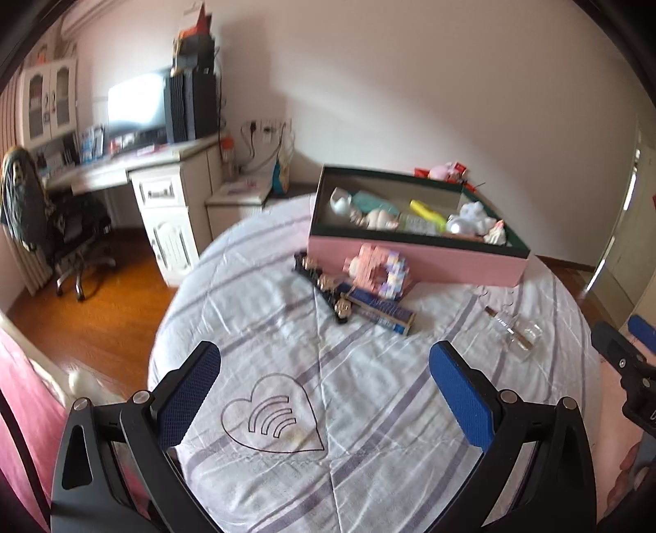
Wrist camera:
Question: Which one is farther, camera-wise: the spot at (x=246, y=244) or the spot at (x=489, y=376)? Use a full sentence.
Answer: Of the spot at (x=246, y=244) and the spot at (x=489, y=376), the more distant from the viewpoint is the spot at (x=246, y=244).

Question: If you stretched a string from the spot at (x=515, y=244) straight to the spot at (x=329, y=321), how long would it be? Use a full sentence.
Answer: The distance separating the spot at (x=515, y=244) and the spot at (x=329, y=321) is roughly 273 mm.

Question: the depth at the spot at (x=329, y=321)? Use a full sentence.
Answer: The spot at (x=329, y=321) appears at a camera distance of 219 mm.

Question: How far into the scene is the spot at (x=515, y=244), counting from the camera? Use a full sentence.
Answer: The spot at (x=515, y=244) appears at a camera distance of 270 mm.

Question: Which is farther away in this picture, the spot at (x=242, y=243) or the spot at (x=216, y=352)? Use a full sentence.
Answer: Checking the spot at (x=242, y=243) against the spot at (x=216, y=352), the farther from the camera turns out to be the spot at (x=242, y=243).

